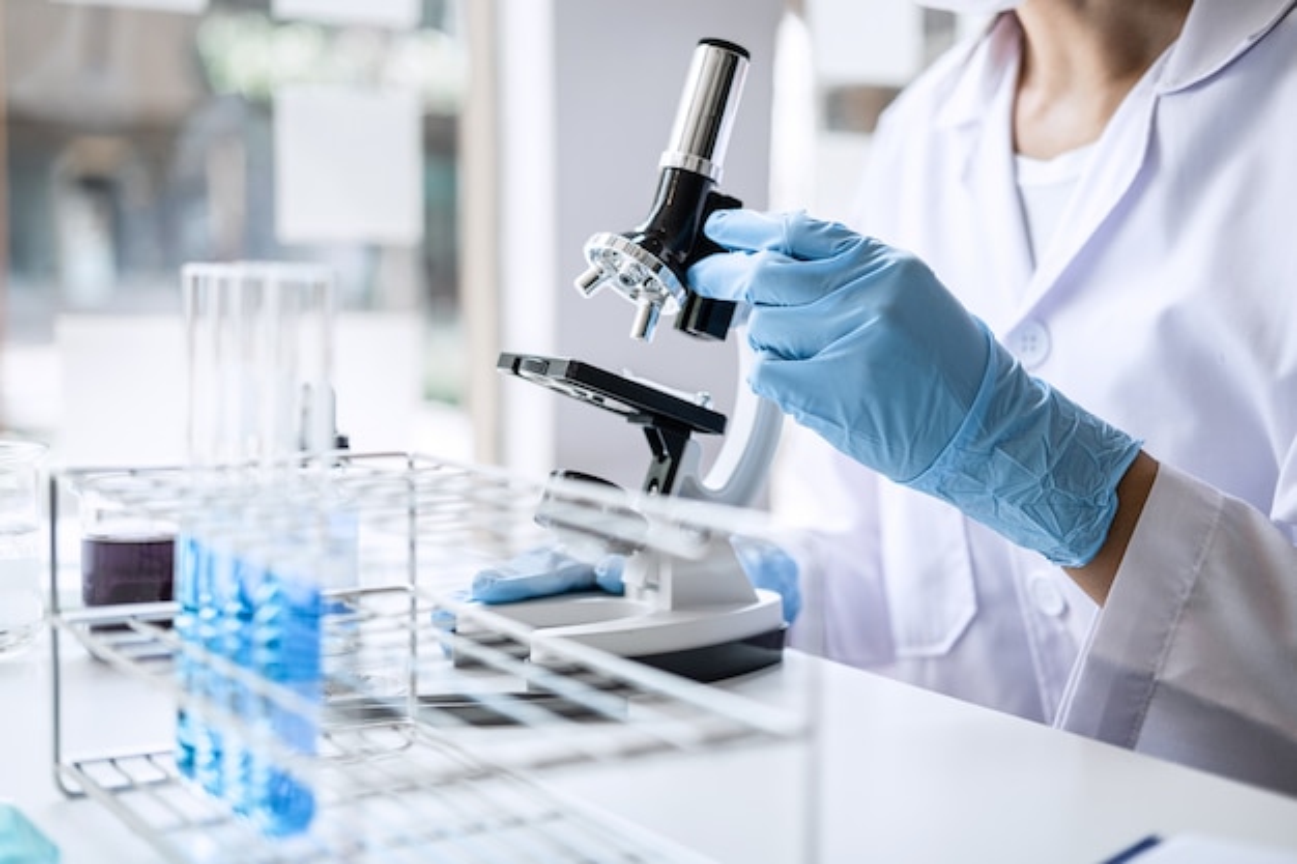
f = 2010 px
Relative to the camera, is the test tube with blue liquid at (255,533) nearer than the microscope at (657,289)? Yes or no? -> yes
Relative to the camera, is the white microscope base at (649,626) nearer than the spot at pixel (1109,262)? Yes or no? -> yes
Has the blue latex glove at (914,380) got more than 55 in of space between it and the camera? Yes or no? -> no
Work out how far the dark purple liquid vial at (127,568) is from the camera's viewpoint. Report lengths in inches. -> 30.2 in
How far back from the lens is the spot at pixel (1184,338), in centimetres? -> 83.7 cm
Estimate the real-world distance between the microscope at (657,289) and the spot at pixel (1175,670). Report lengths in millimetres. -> 240 mm
